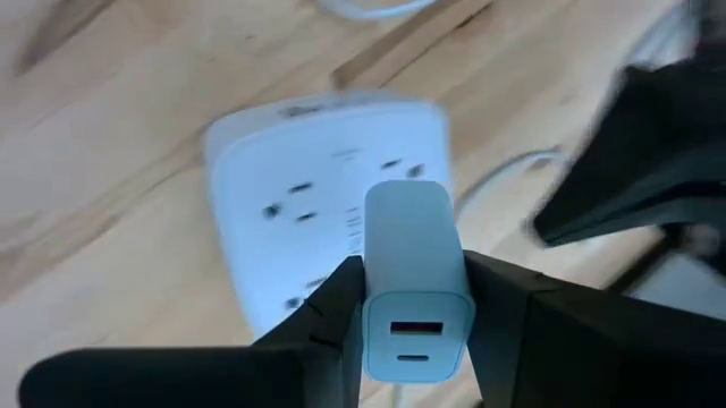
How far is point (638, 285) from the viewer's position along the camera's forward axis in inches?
15.93

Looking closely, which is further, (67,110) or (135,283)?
(135,283)

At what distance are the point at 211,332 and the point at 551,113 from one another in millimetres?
251

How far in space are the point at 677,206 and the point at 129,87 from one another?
21.9 centimetres

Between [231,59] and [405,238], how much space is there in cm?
10.7

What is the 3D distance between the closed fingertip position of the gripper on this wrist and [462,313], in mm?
28

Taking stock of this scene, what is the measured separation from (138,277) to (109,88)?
0.265 ft

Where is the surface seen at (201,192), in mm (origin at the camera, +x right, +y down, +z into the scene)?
(-71, -6, 161)

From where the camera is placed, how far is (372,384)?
277 millimetres

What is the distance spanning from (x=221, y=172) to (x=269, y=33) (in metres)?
0.065

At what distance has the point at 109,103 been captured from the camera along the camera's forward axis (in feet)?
0.435

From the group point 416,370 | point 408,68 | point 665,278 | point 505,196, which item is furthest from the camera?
point 665,278

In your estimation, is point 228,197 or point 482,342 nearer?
point 482,342

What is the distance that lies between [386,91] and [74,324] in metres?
0.176

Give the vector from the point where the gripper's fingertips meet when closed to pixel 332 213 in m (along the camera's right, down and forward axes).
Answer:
(-0.022, -0.015, 0.034)

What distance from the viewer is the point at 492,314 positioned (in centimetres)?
6.9

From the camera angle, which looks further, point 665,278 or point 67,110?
point 665,278

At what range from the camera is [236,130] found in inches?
5.13

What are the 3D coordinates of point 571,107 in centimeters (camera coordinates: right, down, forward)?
(14.5, -6.9, 25.6)

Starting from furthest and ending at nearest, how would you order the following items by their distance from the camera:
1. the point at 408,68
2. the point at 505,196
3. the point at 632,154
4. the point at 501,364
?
the point at 505,196, the point at 408,68, the point at 632,154, the point at 501,364

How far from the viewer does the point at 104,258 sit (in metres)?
0.153

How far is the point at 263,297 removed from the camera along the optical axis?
14.5 centimetres

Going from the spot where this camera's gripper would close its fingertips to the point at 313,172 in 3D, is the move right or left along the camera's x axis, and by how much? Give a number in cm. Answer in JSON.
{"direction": "left", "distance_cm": 2.8}

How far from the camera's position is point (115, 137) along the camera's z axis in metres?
0.137

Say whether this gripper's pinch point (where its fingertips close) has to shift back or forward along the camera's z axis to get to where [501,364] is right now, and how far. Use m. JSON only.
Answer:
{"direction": "back", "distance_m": 0.045}

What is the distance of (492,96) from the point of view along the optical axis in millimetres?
218

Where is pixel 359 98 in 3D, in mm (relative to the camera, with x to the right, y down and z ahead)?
(-2, -47, 162)
